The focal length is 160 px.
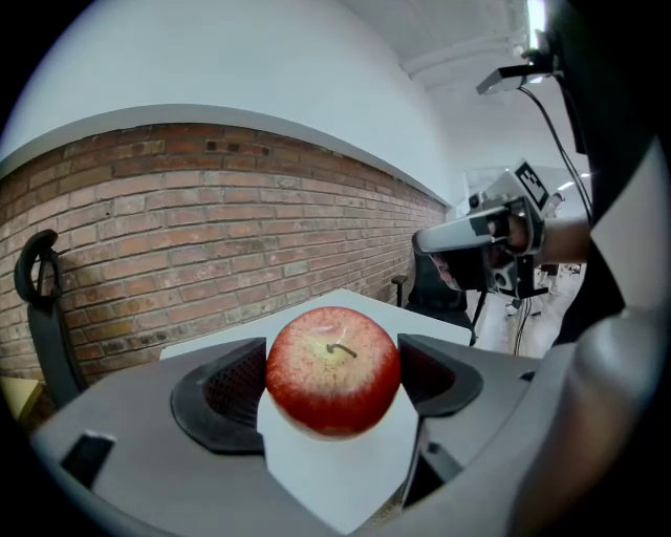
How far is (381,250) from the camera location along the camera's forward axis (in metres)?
1.037

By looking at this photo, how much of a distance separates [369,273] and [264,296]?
642mm

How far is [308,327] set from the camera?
0.246 ft

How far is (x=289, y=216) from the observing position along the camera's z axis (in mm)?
579

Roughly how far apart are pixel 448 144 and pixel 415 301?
111.75 inches

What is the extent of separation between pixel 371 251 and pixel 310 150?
642 mm

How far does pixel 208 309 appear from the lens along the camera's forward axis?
1.372 ft

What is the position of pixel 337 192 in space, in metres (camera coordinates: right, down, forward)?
(0.005, -0.356, 0.718)

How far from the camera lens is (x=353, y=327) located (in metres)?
0.075

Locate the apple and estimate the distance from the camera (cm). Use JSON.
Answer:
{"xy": [331, 370], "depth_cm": 5.9}

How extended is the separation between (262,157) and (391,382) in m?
0.663

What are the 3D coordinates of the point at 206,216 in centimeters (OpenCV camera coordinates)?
(-39.2, -15.1, 38.7)

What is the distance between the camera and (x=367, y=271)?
96.1cm

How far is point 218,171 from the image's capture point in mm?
384

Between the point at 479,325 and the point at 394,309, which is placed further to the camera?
the point at 479,325

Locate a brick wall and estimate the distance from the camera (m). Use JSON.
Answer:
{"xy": [211, 231], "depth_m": 0.404}

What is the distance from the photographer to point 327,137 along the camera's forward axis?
503 mm

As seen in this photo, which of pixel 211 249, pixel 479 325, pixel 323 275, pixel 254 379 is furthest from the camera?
pixel 479 325

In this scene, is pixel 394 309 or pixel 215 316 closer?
pixel 215 316
